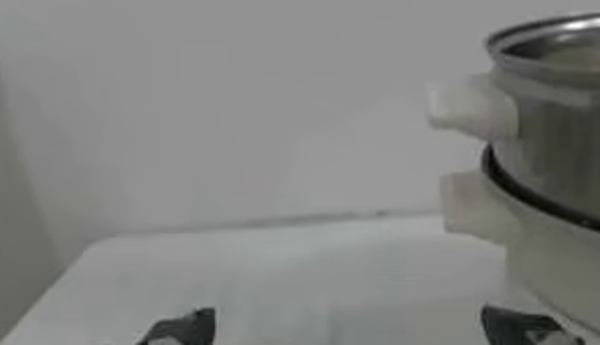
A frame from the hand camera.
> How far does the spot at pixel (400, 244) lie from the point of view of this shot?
26.0 in
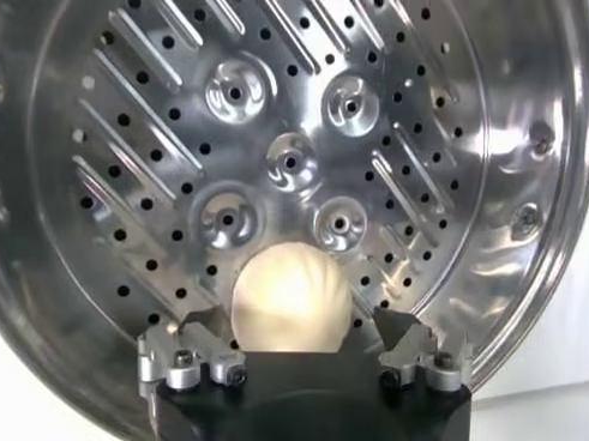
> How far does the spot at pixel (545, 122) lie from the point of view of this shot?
9.1 in
